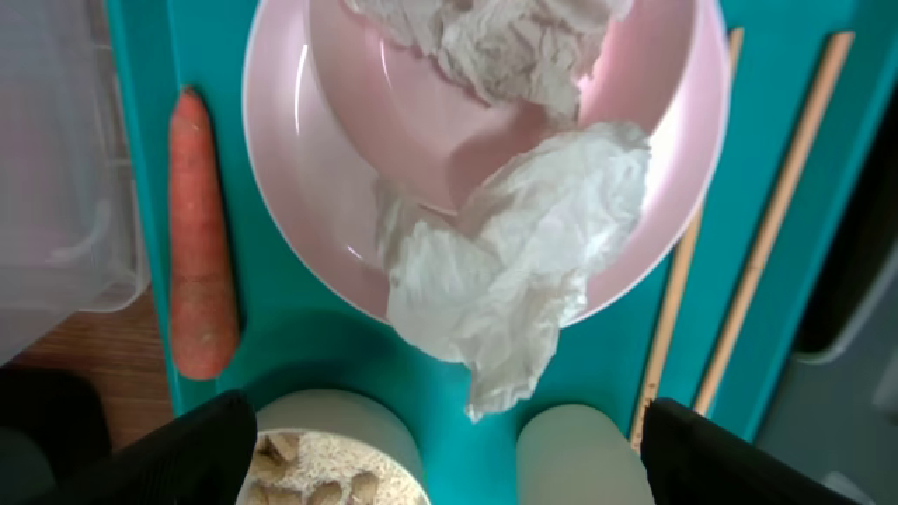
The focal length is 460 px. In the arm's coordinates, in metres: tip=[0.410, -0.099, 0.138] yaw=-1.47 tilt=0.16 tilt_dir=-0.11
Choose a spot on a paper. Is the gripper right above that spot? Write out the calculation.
Paper: pixel (491, 272)
Spot straight below the gripper: (441, 307)
Offset right in the picture ≈ 0.015 m
Offset up in the picture ≈ 0.014 m
Picture right, in the arm's axes = (cos(yaw), sin(yaw)) = (cos(-1.47), sin(-1.47)) = (0.101, -0.995)
Picture up, in the arm's axes = (-sin(yaw), cos(yaw)) = (0.995, 0.101)
Move = offset right * picture right + offset up * picture up = 0.015 * (0.101, -0.995) + 0.014 * (0.995, 0.101) = (0.015, -0.014) m
New position = tip + move = (0.410, -0.099) + (0.015, -0.014) = (0.425, -0.113) m
Length of the move = sqrt(0.015^2 + (-0.014)^2) = 0.021 m
Lined up (within 0.02 m)? 0.021 >= 0.02, so no
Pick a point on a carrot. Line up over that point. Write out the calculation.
Carrot: pixel (204, 306)
Spot straight below the gripper: (441, 307)
Offset right in the picture ≈ -0.104 m
Offset up in the picture ≈ -0.022 m
Picture right, in the arm's axes = (cos(yaw), sin(yaw)) = (cos(-1.47), sin(-1.47)) = (0.101, -0.995)
Picture up, in the arm's axes = (-sin(yaw), cos(yaw)) = (0.995, 0.101)
Move = offset right * picture right + offset up * picture up = -0.104 * (0.101, -0.995) + (-0.022) * (0.995, 0.101) = (-0.032, 0.101) m
New position = tip + move = (0.410, -0.099) + (-0.032, 0.101) = (0.378, 0.002) m
Length of the move = sqrt((-0.032)^2 + 0.101^2) = 0.106 m
Lined up already (within 0.02 m)? 0.106 >= 0.02, so no
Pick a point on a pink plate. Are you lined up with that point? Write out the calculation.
Pink plate: pixel (316, 177)
Spot straight below the gripper: (441, 307)
Offset right in the picture ≈ -0.053 m
Offset up in the picture ≈ 0.033 m
Picture right, in the arm's axes = (cos(yaw), sin(yaw)) = (cos(-1.47), sin(-1.47)) = (0.101, -0.995)
Picture up, in the arm's axes = (-sin(yaw), cos(yaw)) = (0.995, 0.101)
Move = offset right * picture right + offset up * picture up = -0.053 * (0.101, -0.995) + 0.033 * (0.995, 0.101) = (0.027, 0.056) m
New position = tip + move = (0.410, -0.099) + (0.027, 0.056) = (0.437, -0.043) m
Length of the move = sqrt(0.027^2 + 0.056^2) = 0.062 m
Lined up (within 0.02 m)? 0.062 >= 0.02, so no
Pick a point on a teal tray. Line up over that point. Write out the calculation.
Teal tray: pixel (313, 344)
Spot straight below the gripper: (441, 307)
Offset right in the picture ≈ -0.065 m
Offset up in the picture ≈ -0.055 m
Picture right, in the arm's axes = (cos(yaw), sin(yaw)) = (cos(-1.47), sin(-1.47)) = (0.101, -0.995)
Picture up, in the arm's axes = (-sin(yaw), cos(yaw)) = (0.995, 0.101)
Move = offset right * picture right + offset up * picture up = -0.065 * (0.101, -0.995) + (-0.055) * (0.995, 0.101) = (-0.061, 0.059) m
New position = tip + move = (0.410, -0.099) + (-0.061, 0.059) = (0.349, -0.040) m
Length of the move = sqrt((-0.061)^2 + 0.059^2) = 0.085 m
Lined up already (within 0.02 m)? 0.085 >= 0.02, so no
